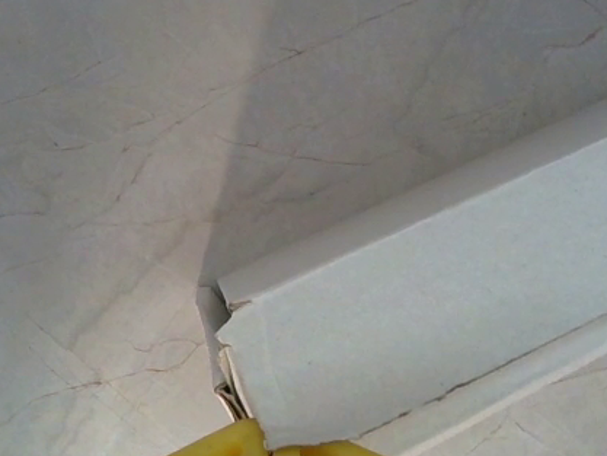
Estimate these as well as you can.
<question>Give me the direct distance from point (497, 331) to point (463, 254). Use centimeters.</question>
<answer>About 1.4 cm</answer>
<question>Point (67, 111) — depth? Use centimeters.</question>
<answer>About 20.5 cm</answer>
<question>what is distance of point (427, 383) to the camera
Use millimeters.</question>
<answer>About 93 mm</answer>
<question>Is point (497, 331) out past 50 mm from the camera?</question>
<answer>Yes</answer>
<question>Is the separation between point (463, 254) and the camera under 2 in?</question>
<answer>No</answer>
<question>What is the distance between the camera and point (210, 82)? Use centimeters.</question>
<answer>About 21.5 cm</answer>
